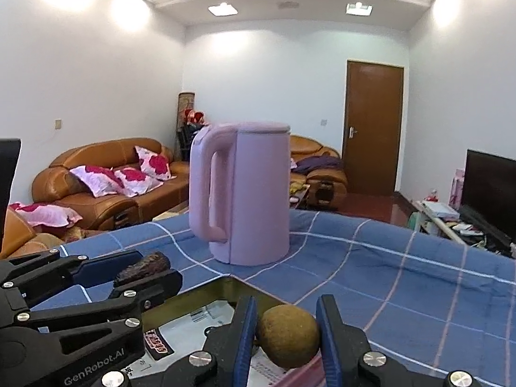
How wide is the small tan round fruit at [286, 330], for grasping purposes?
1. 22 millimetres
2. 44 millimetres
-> 1
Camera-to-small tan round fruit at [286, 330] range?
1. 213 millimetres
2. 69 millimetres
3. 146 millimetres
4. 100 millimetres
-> 4
